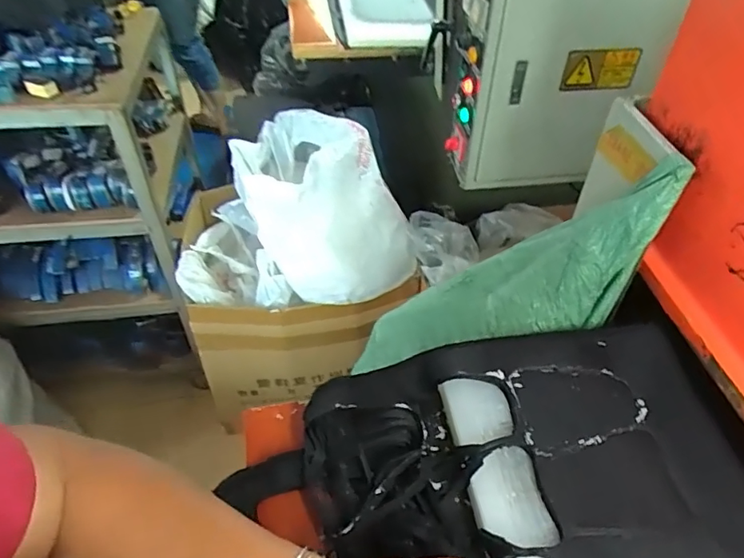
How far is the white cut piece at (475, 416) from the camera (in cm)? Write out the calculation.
Opposite edges: (465, 378), (484, 443)
True size ≈ 7.8 cm
Apparent size = √((484 − 465)² + (443 − 378)²) = 68 px
Focal length ≈ 520 px
Distance from the camera = focal length × true size ÷ apparent size = 520 × 7.8 ÷ 68 = 59.6 cm
